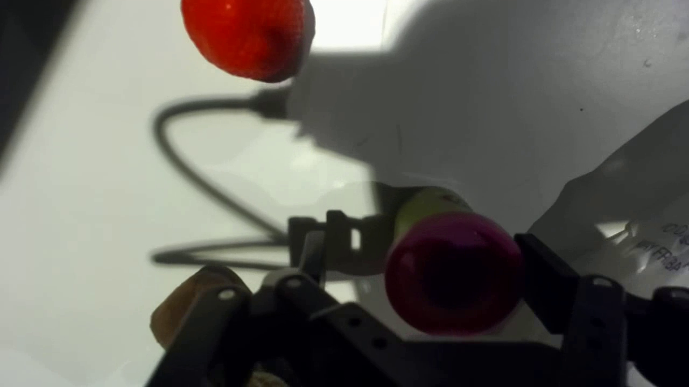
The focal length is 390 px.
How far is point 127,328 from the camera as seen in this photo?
238mm

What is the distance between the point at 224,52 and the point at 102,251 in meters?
0.148

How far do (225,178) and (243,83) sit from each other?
0.049 metres

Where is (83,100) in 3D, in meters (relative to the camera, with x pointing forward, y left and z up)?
(0.190, 0.126, 0.046)

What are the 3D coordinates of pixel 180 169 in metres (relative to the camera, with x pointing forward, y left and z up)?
(0.199, 0.083, 0.013)

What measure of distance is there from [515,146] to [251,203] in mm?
132

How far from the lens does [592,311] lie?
0.098 m

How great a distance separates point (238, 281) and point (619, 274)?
0.187 metres

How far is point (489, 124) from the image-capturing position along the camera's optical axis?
182mm

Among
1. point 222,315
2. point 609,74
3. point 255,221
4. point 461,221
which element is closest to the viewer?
point 222,315

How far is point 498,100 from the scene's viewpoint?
17.8 cm

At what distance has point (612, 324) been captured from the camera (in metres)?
0.092

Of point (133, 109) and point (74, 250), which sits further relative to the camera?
point (74, 250)

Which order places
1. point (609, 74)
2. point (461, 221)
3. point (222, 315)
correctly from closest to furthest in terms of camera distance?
1. point (222, 315)
2. point (461, 221)
3. point (609, 74)

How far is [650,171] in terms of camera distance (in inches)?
7.24

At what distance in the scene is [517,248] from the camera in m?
0.139

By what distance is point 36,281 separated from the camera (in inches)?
9.04

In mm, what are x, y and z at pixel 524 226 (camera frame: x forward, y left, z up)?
(198, -89, -15)

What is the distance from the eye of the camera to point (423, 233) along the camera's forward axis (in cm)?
13.9

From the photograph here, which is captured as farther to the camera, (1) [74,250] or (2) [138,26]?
(1) [74,250]

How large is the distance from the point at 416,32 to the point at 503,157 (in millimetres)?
70

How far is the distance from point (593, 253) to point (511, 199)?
0.048 metres

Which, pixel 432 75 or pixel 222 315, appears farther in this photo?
pixel 432 75
